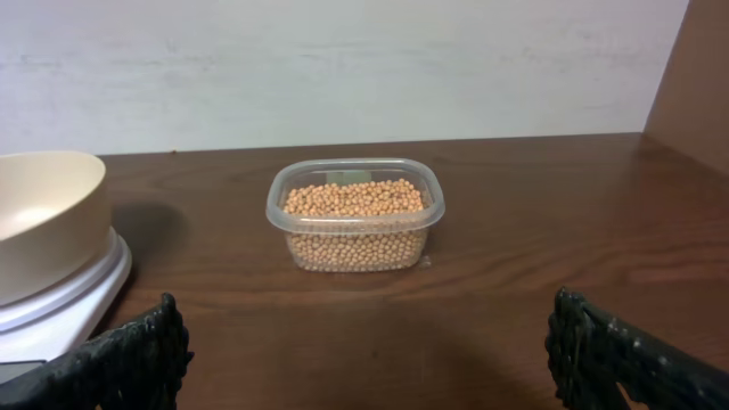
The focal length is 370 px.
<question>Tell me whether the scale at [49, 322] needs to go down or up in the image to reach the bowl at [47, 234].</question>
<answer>Up.</answer>
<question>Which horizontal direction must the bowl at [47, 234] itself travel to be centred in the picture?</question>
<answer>Right.</answer>
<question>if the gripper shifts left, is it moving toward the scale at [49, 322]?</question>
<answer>Yep.</answer>
